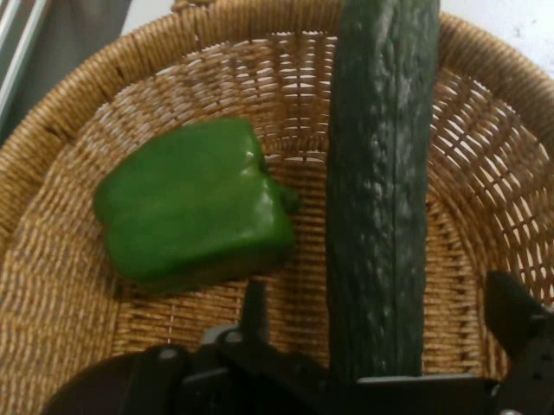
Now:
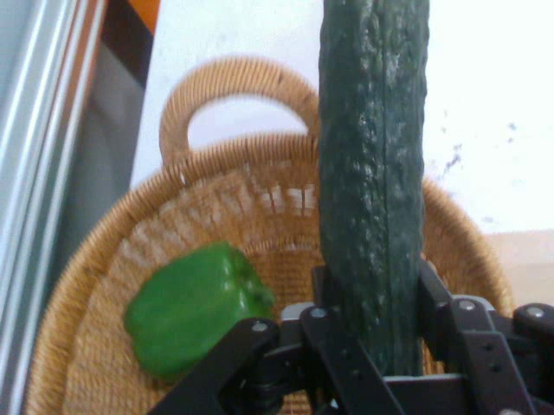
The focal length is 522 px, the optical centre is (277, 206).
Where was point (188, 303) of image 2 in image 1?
[189, 188]
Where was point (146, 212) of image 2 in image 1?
[141, 69]
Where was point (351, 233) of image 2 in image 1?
moved
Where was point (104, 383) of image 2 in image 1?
[51, 283]
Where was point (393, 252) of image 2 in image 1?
moved
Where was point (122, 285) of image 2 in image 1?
[92, 161]
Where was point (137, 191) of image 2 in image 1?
[135, 37]
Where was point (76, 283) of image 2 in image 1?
[33, 141]
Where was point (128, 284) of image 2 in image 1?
[100, 162]
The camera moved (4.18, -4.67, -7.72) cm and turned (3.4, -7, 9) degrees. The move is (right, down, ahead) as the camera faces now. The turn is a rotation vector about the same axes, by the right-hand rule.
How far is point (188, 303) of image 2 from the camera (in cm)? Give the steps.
In image 1: (189, 188)
Lens distortion: small
Without the rotation = (189, 188) rotated by (-3.4, 7, -9) degrees = (254, 228)
Shift in y = 228 - 303 = -75 px
Pixels from centre = 228 - 206 = 22 px
Depth = (focal length * move down - pixels from centre * move ahead) / shift = (522 * (-4.67) - 22 * (-7.72)) / (-75) = (-2437.74 - (-169.84)) / (-75) = -2267.9 / (-75) = 30.2 cm
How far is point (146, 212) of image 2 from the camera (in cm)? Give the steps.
In image 1: (141, 69)
Lens distortion: small
Without the rotation = (141, 69) rotated by (-3.4, 7, -9) degrees = (192, 122)
Shift in y = 122 - 212 = -90 px
Pixels from centre = 122 - 206 = -84 px
Depth = (focal length * move down - pixels from centre * move ahead) / shift = (522 * (-4.67) - (-84) * (-7.72)) / (-90) = (-2437.74 - 648.48) / (-90) = -3086.22 / (-90) = 34.3 cm
